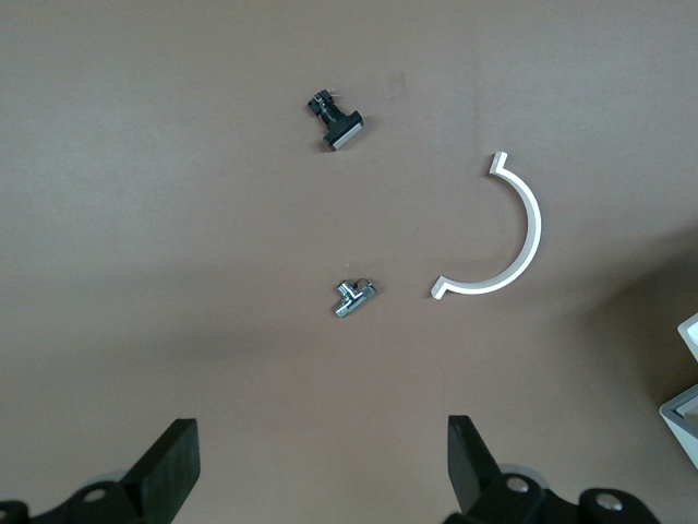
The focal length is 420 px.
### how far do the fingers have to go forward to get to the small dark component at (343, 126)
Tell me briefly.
The small dark component at (343, 126): 33.2 centimetres.

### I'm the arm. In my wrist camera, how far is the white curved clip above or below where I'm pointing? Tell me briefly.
I'd say 0.8 centimetres up.

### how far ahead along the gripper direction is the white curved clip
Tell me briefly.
The white curved clip is 36.7 centimetres ahead.

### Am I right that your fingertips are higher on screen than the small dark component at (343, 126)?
No.

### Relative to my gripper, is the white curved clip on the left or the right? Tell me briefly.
I'm going with right.

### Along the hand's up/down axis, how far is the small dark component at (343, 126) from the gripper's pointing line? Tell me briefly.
You need 19.3 centimetres up.

